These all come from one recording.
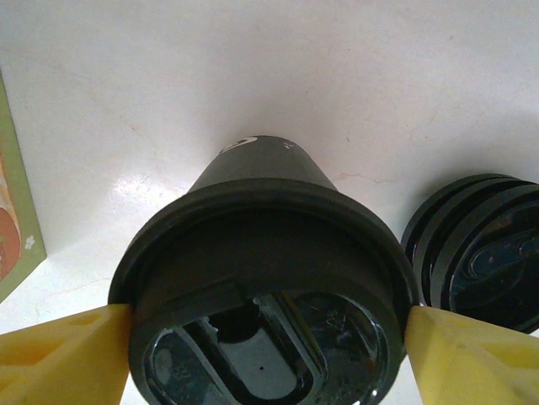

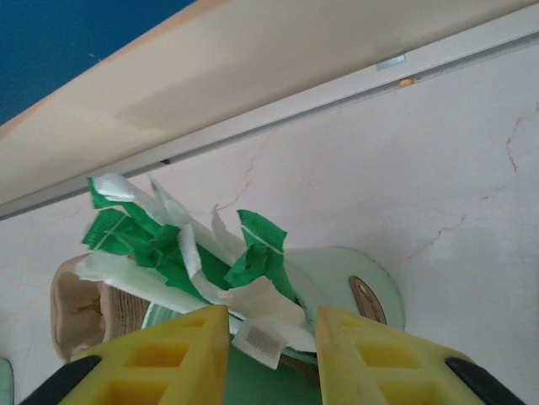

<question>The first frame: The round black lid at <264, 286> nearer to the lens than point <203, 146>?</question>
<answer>Yes.</answer>
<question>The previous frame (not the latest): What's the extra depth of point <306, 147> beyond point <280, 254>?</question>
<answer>4.3 inches.</answer>
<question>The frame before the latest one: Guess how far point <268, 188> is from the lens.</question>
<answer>3.2 inches.</answer>
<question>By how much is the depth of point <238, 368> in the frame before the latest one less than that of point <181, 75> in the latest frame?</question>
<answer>8.4 inches.</answer>
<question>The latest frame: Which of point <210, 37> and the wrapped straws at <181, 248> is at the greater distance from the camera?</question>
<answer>Point <210, 37>.</answer>
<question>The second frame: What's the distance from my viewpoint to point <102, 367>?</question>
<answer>2.4 inches.</answer>
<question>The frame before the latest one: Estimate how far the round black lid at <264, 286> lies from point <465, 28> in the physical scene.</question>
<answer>6.5 inches.</answer>
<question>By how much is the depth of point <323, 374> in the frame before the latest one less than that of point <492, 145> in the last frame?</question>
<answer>5.7 inches.</answer>
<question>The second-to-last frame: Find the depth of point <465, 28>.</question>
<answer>6.2 inches.</answer>
